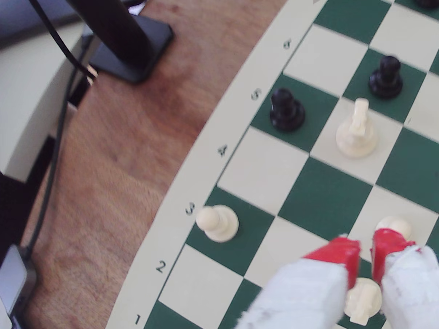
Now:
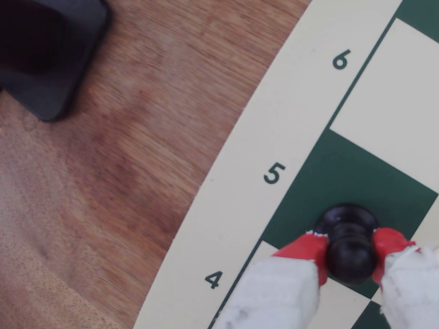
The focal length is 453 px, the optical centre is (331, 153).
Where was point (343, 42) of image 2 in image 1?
[287, 35]
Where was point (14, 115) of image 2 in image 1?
[106, 85]
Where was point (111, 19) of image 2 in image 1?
[173, 36]
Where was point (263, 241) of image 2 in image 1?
[249, 127]
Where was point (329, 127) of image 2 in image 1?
[282, 73]
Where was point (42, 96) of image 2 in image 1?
[131, 70]
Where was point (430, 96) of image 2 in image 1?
[330, 55]
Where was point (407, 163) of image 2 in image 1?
[321, 85]
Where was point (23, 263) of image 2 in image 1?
[96, 169]
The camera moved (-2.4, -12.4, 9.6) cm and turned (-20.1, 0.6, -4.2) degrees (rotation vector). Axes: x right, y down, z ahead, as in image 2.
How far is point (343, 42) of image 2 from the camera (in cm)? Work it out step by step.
In image 1: (287, 35)
Lens distortion: too large to triangulate
Depth: about 12.3 cm
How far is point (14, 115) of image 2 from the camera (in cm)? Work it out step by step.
In image 1: (106, 85)
Lens distortion: too large to triangulate
Depth: about 12.3 cm
